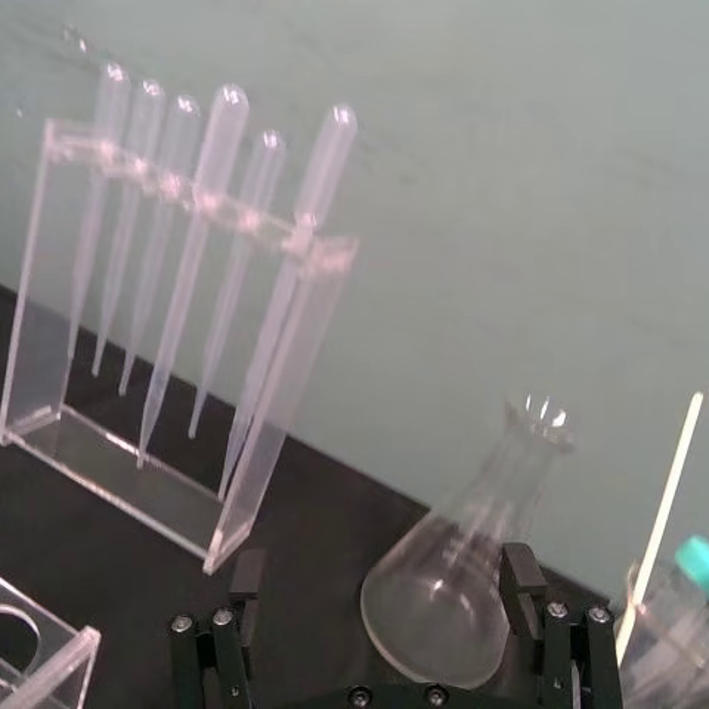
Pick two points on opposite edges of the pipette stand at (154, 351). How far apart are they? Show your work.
Actual size ~ 15.8 cm
Edge pixels: (18, 299), (295, 405)
Apparent size = sqrt((295 - 18)**2 + (405 - 299)**2) = 297 px
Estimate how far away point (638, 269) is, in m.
0.582
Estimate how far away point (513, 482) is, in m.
0.277
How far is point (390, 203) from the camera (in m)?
0.648
